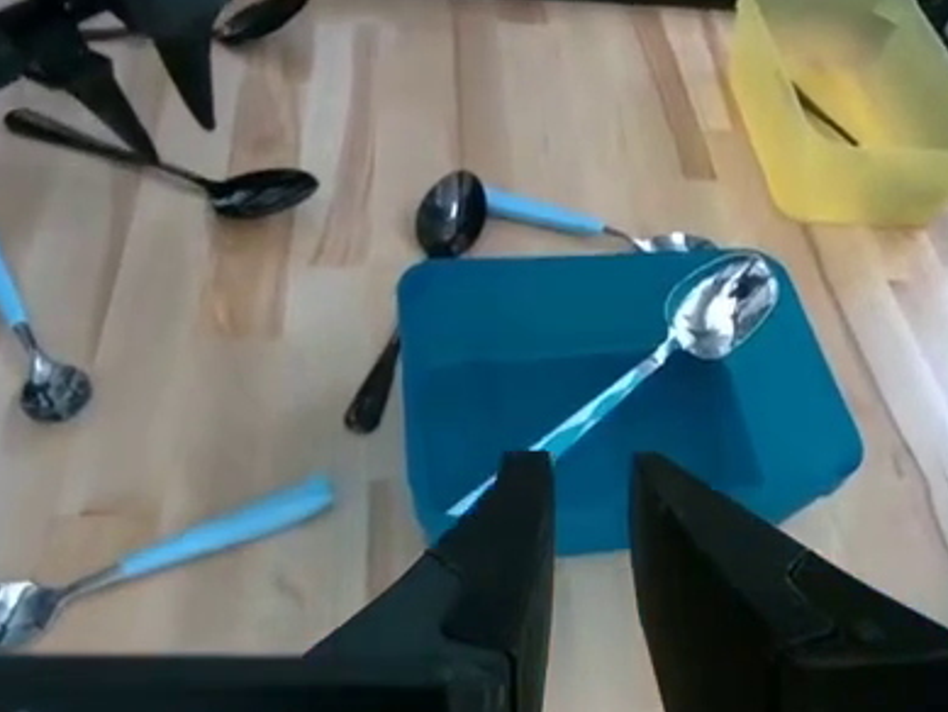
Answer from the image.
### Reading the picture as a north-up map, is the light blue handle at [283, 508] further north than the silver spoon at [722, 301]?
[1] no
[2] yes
[1]

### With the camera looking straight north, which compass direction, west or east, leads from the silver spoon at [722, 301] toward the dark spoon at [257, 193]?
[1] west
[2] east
[1]

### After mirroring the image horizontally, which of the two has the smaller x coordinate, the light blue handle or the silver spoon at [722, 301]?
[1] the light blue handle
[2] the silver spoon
[2]

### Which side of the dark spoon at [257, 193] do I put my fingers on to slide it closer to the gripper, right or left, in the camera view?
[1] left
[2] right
[1]

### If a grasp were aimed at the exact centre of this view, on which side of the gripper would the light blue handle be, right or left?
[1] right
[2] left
[2]

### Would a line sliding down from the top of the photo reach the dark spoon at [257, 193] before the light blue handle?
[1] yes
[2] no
[1]

